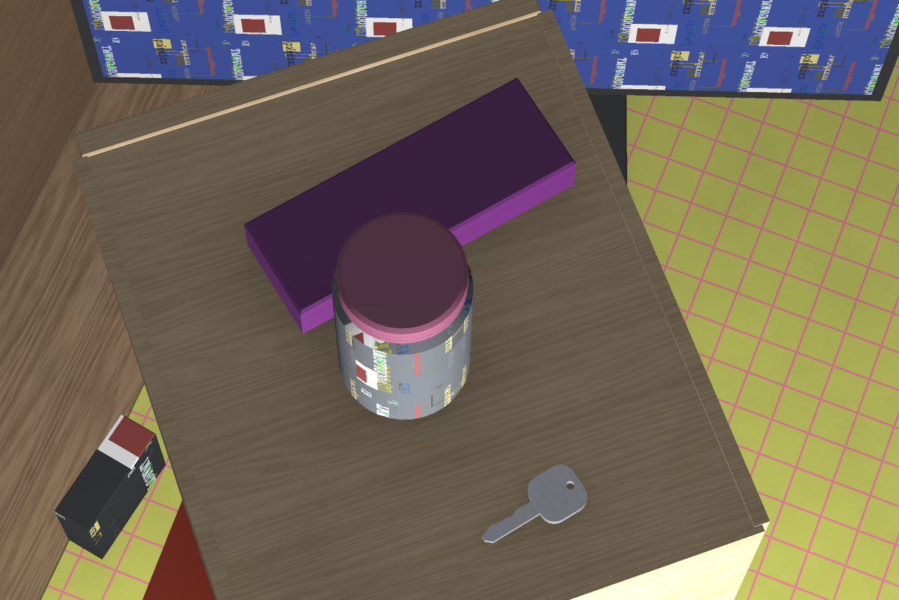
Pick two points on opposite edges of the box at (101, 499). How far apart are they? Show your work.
Physical span ~ 10.1 cm
Edge pixels: (73, 542), (148, 430)
Span in the image = sqrt((148 - 73)**2 + (542 - 430)**2) = 135 px
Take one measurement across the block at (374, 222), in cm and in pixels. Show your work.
Physical span ~ 15.6 cm
Edge pixels: (270, 280), (550, 126)
Span in the image = sqrt((550 - 270)**2 + (280 - 126)**2) = 320 px
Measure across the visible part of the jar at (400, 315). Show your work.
Physical span ~ 6.1 cm
Edge pixels: (334, 315), (472, 315)
Span in the image = 472 - 334 = 138 px
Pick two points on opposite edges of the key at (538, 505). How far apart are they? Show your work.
Physical span ~ 5.3 cm
Edge pixels: (483, 539), (579, 480)
Span in the image = sqrt((579 - 483)**2 + (539 - 480)**2) = 113 px
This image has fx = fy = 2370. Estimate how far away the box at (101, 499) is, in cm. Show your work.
Distance = focal length * physical span / span in the image = 2370 * 10.1 / 135 = 177.3 cm
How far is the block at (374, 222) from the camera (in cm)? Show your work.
Distance = focal length * physical span / span in the image = 2370 * 15.6 / 320 = 115.5 cm
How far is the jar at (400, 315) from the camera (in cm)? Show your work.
Distance = focal length * physical span / span in the image = 2370 * 6.1 / 138 = 104.8 cm
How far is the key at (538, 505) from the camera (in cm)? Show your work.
Distance = focal length * physical span / span in the image = 2370 * 5.3 / 113 = 111.2 cm
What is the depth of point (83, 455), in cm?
242.2
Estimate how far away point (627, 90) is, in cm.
177.2
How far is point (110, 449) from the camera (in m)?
1.672
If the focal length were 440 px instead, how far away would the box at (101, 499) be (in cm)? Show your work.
Distance = focal length * physical span / span in the image = 440 * 10.1 / 135 = 32.9 cm
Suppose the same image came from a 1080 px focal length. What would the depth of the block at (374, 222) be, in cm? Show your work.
Distance = focal length * physical span / span in the image = 1080 * 15.6 / 320 = 52.6 cm
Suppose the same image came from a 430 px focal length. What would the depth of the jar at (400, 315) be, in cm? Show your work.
Distance = focal length * physical span / span in the image = 430 * 6.1 / 138 = 19.0 cm
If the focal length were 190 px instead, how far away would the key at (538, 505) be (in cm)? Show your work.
Distance = focal length * physical span / span in the image = 190 * 5.3 / 113 = 8.9 cm
